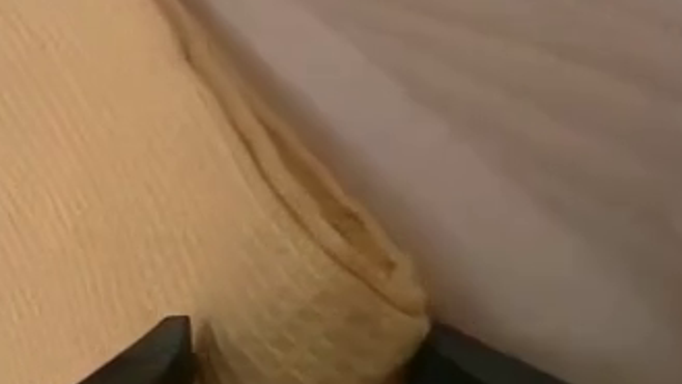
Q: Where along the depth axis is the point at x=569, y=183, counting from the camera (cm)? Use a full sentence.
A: By my estimate, the point at x=569, y=183 is 11.8 centimeters from the camera.
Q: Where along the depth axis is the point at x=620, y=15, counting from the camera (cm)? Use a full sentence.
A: By my estimate, the point at x=620, y=15 is 11.9 centimeters from the camera.
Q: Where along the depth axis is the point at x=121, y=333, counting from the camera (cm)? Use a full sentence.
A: By my estimate, the point at x=121, y=333 is 15.0 centimeters from the camera.
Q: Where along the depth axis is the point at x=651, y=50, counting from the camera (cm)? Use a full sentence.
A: By my estimate, the point at x=651, y=50 is 11.6 centimeters from the camera.
